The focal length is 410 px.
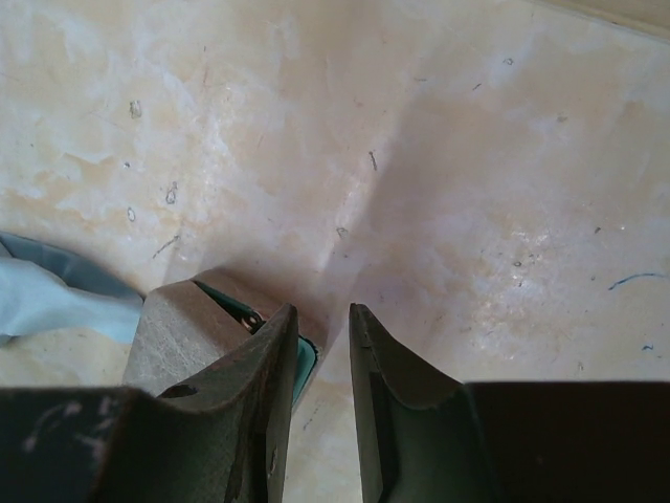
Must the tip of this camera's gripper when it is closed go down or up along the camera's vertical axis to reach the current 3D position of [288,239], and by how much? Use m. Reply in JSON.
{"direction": "up", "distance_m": 0.027}

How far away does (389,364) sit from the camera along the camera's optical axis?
0.292 ft

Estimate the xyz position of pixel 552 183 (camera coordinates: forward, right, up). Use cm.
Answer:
(14.3, 7.6, 2.5)

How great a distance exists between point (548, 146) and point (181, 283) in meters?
0.149

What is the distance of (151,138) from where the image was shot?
6.94 inches

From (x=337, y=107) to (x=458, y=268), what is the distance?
0.253 feet

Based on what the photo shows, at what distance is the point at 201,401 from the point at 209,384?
0.039 feet

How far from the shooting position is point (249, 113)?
163mm

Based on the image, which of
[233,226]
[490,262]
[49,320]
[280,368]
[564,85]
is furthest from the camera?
[49,320]

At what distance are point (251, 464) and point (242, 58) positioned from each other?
14.5 centimetres

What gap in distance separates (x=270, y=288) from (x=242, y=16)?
109 millimetres

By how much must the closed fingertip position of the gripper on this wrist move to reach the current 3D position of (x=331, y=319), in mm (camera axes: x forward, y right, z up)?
(30, 2, -8)

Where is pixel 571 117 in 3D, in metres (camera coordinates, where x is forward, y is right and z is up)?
(0.136, 0.079, 0.046)

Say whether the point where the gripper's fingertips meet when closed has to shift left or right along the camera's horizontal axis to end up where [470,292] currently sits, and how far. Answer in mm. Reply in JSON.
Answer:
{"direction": "right", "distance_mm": 57}

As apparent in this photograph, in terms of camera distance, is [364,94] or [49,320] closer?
[364,94]

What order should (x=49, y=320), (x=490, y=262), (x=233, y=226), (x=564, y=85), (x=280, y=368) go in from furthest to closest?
1. (x=49, y=320)
2. (x=233, y=226)
3. (x=490, y=262)
4. (x=564, y=85)
5. (x=280, y=368)

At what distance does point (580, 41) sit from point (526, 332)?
0.103 metres

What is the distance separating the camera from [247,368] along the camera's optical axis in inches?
3.41

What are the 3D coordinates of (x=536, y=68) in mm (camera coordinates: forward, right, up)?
(135, 67, 62)

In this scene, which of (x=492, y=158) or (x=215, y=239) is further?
(x=215, y=239)

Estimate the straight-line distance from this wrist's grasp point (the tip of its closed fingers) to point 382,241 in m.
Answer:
0.037

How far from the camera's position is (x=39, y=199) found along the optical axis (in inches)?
7.90

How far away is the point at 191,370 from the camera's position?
0.496 feet

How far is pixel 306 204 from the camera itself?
6.60 inches

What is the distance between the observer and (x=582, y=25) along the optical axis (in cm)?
12.8

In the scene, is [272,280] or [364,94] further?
[272,280]

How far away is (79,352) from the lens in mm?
224
